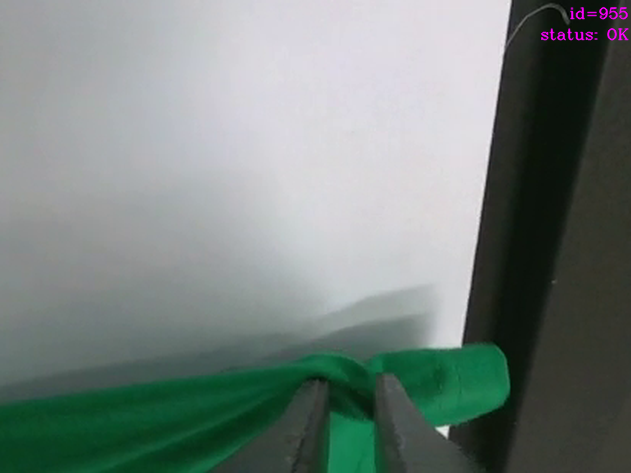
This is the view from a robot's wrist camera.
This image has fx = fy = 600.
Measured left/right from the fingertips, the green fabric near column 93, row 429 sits 6 cm to the left.
